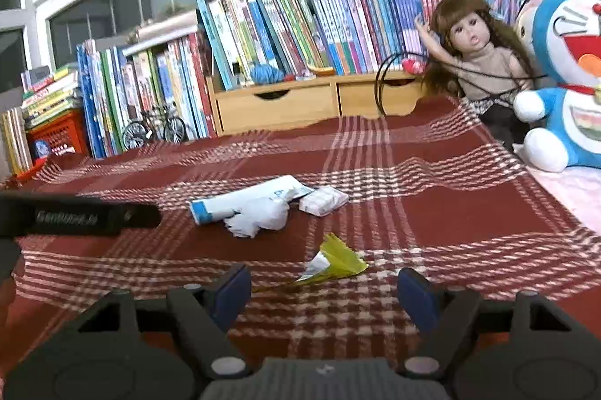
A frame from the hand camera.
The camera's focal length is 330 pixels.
- Cutting the print down the middle and keeping only the right piece, would you still have most of the blue plush toy?
= yes
- On a mirror-reversed display of this view, which side of the small white packet at column 324, row 200 would the doll show up on, right or left?
= left
- Cutting the photo along a vertical line between the doll and the yellow-green wrapper, which half, left or right, would the doll end up in?
= right
- If your gaze crosses the photo side to side and lands on the small white packet at column 324, row 200 later than the blue plush toy, which edge is it heading toward, right or left?
= left
